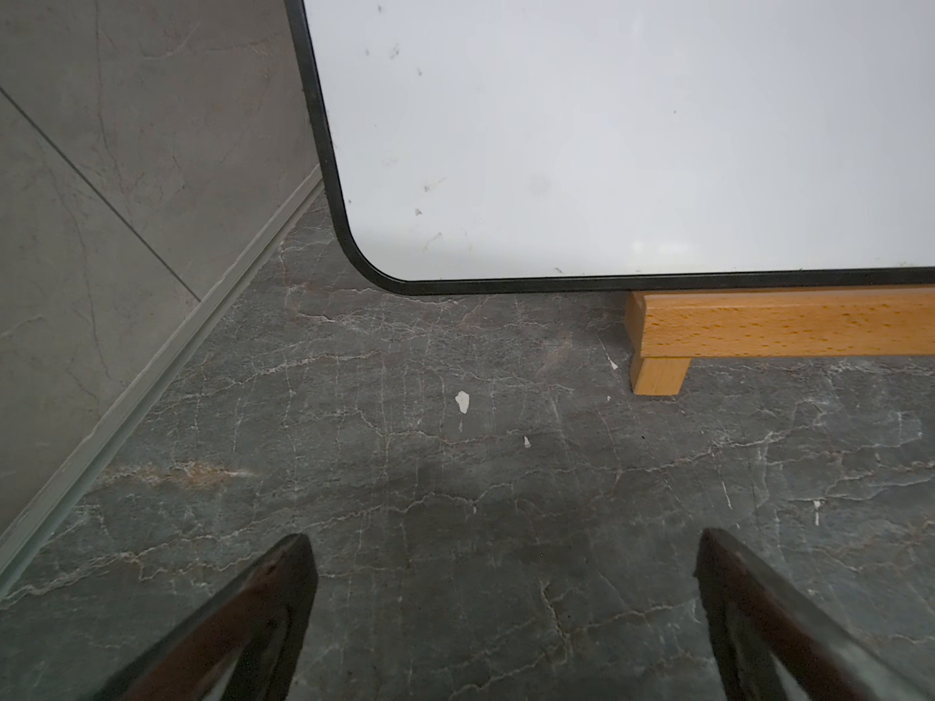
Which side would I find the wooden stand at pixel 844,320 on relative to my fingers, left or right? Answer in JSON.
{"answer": "right"}
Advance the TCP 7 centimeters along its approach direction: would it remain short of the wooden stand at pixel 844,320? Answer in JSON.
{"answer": false}
